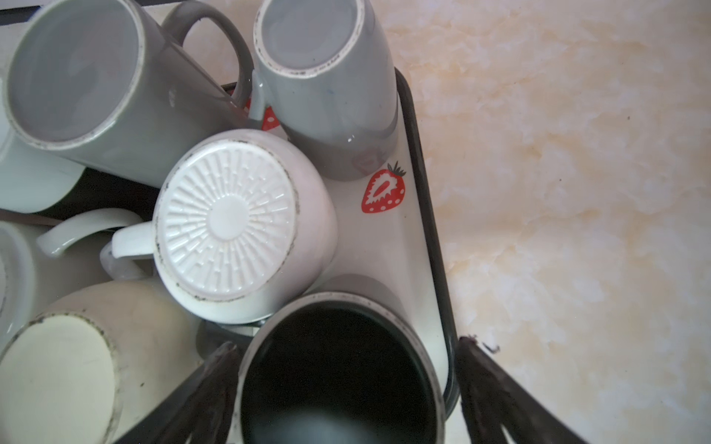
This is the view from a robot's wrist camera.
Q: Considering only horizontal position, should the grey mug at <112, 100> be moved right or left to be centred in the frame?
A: Right
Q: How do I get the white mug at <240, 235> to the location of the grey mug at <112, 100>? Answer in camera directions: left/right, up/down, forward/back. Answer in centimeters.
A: Left 4.9 centimeters, up 5.4 centimeters, back 1.2 centimeters
